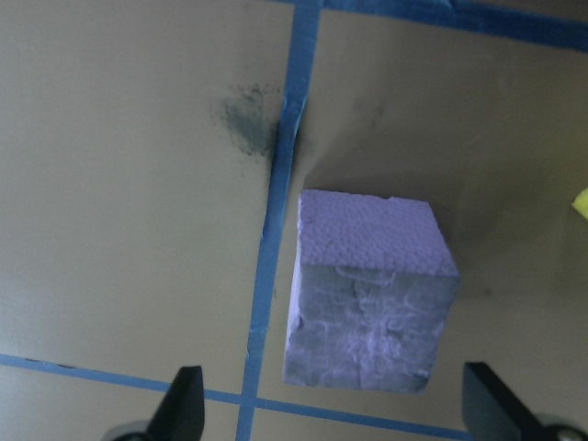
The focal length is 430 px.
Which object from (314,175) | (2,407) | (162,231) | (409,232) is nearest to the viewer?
(409,232)

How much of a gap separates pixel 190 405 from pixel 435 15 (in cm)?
16.1

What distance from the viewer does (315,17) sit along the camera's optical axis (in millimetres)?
163

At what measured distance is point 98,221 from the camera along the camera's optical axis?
217 millimetres

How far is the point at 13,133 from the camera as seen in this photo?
196mm

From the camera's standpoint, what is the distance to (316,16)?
163mm

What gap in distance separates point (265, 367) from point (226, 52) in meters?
0.184

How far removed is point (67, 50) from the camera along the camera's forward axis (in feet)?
0.577

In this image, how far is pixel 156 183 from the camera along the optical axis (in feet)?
0.668

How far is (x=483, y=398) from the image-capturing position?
12.8 cm

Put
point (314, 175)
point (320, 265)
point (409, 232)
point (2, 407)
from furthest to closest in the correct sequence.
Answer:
point (2, 407)
point (314, 175)
point (409, 232)
point (320, 265)

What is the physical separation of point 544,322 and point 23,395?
33.8cm

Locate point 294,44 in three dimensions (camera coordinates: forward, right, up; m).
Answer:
(0.169, -0.002, 0.069)

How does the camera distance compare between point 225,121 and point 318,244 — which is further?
point 225,121

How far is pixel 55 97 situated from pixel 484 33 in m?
0.180

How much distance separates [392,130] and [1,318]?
0.254m

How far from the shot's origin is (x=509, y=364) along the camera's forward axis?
247mm

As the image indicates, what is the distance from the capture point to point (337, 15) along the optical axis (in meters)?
0.162

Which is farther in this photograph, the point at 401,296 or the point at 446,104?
the point at 446,104

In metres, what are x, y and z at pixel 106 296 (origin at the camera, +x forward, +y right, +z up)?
(0.242, -0.110, -0.045)

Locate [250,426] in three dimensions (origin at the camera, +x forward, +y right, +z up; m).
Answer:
(0.292, -0.034, -0.144)

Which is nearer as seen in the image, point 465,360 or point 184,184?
point 184,184

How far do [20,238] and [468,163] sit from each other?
0.752ft
